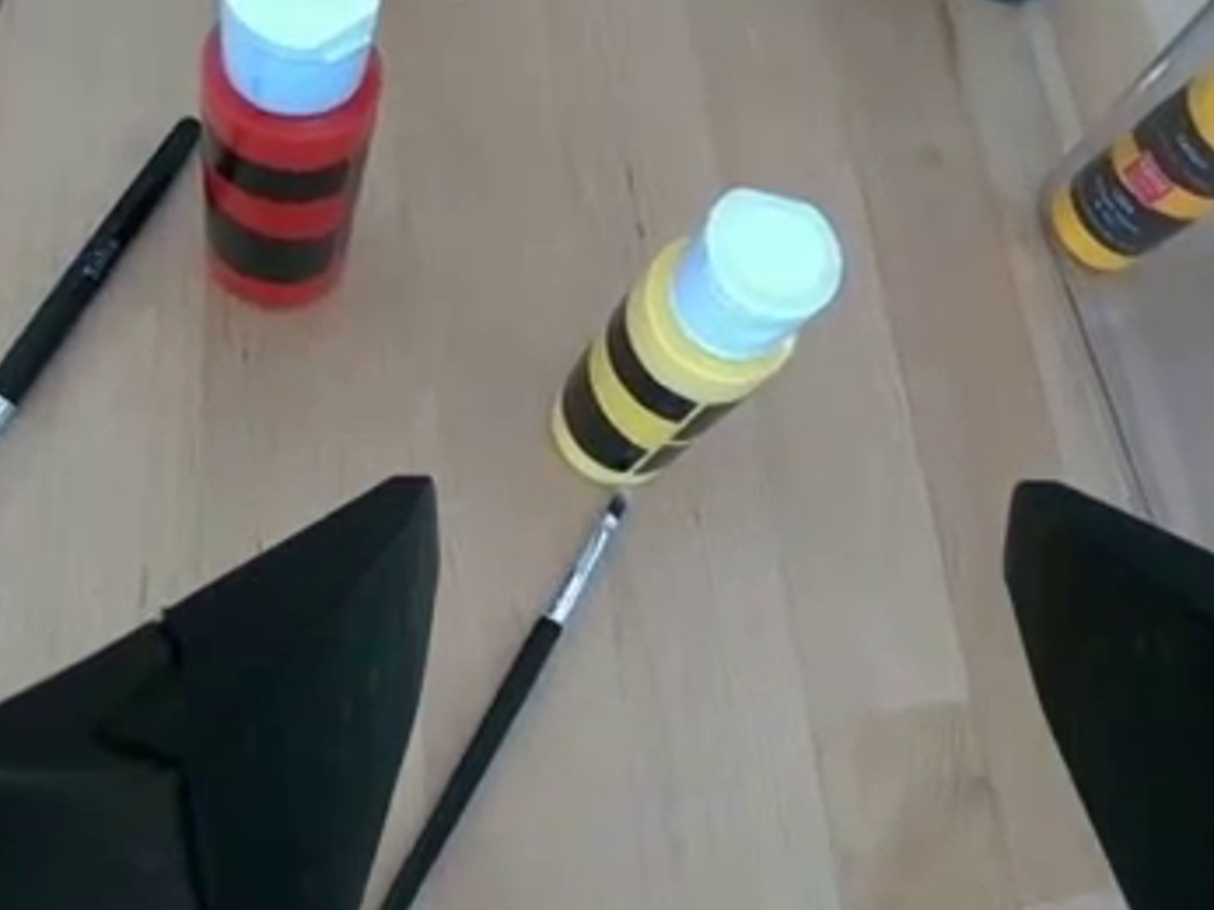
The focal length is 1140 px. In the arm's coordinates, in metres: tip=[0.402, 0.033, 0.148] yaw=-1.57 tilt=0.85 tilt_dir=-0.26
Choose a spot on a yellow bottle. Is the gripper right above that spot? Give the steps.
Yellow bottle: at (1208, 131)
Spot straight below the gripper: (467, 729)
Error right in the image ≈ 0.181 m
Error up in the image ≈ 0.153 m
Image right, in the arm's axes = (cos(yaw), sin(yaw)) = (cos(-1.57), sin(-1.57)) = (0.001, -1.000)
Image up, in the arm's axes = (-sin(yaw), cos(yaw)) = (1.000, 0.001)
Move = error right · image right + error up · image up = 0.181 · (0.001, -1.000) + 0.153 · (1.000, 0.001) = (0.153, -0.181) m
New position = tip + move = (0.402, 0.033) + (0.153, -0.181) = (0.555, -0.148) m
Length of the move = √(0.153² + (-0.181)²) = 0.237 m
Lined up (within 0.02 m)? 0.237 ≥ 0.02, so no
